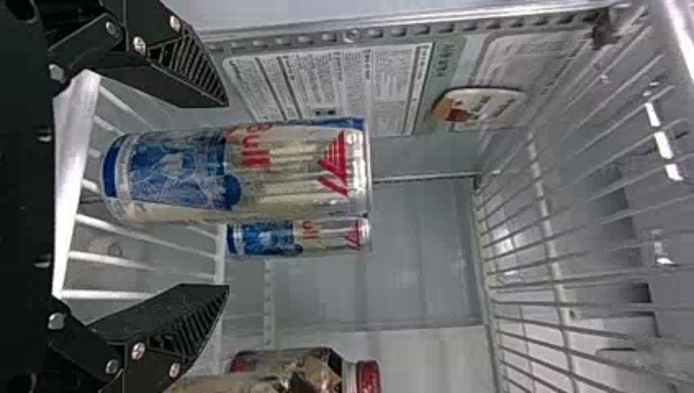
What is the distance between the camera and point x=283, y=275 (m)? 0.475
Can you tell if point x=87, y=115 is more than 0.29 metres away from the camera? no
Compare point x=265, y=334 with point x=261, y=23: which one is closer to the camera? point x=261, y=23
How far is point x=359, y=121 from where the picture was taken (m)? 0.177
How far is point x=359, y=121 located from point x=336, y=298 (m)? 0.339
Find the distance between point x=277, y=146 and the camera. (Unit: m) 0.170
Work out how far point x=336, y=298 is from the camera's viewpoint. (Unit: m) 0.468
I want to know how far point x=87, y=115 is from point x=261, y=23. (Unit: m) 0.102
